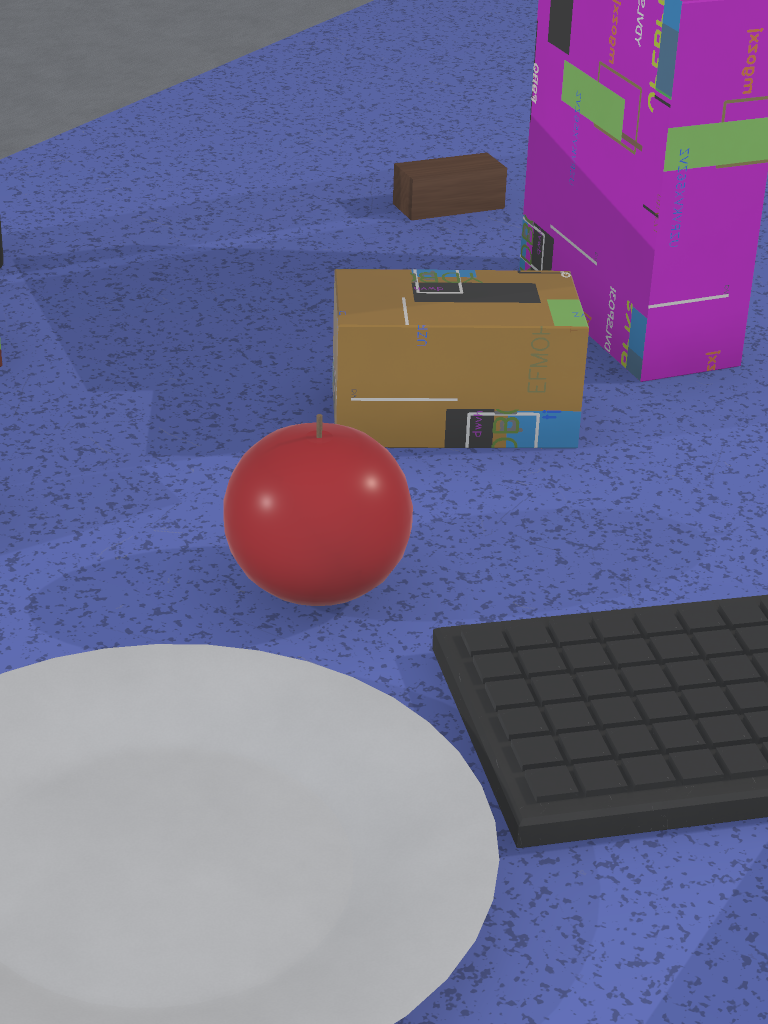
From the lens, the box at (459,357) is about 942 millimeters away.
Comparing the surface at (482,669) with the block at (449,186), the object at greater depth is the block at (449,186).
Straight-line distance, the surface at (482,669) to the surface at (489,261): 459 millimeters.
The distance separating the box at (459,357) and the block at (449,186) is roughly 316 millimeters.
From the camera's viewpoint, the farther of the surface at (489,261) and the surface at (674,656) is the surface at (489,261).
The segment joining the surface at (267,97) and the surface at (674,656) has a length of 772 millimeters.
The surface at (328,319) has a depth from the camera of 1097 millimeters.
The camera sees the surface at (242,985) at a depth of 635 millimeters.
